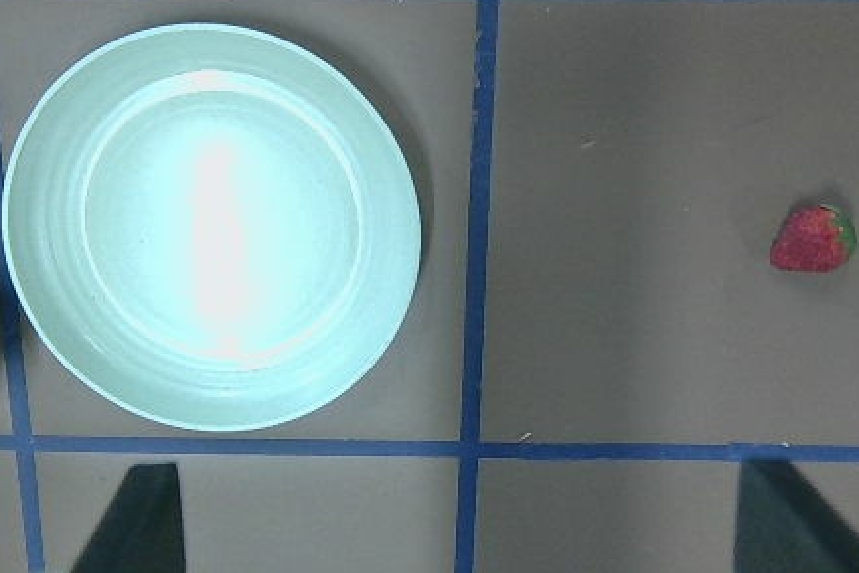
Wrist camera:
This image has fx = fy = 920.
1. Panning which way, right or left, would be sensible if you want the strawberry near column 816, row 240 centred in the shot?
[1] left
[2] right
[2]
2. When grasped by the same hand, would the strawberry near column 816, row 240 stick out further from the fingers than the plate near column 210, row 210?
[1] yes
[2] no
[2]
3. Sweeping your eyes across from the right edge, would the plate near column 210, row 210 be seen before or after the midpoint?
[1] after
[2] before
[1]
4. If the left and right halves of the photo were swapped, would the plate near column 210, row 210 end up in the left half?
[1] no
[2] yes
[1]
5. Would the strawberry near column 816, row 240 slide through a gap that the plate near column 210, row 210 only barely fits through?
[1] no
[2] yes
[2]
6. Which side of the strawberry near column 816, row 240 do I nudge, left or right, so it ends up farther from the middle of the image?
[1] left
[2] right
[1]
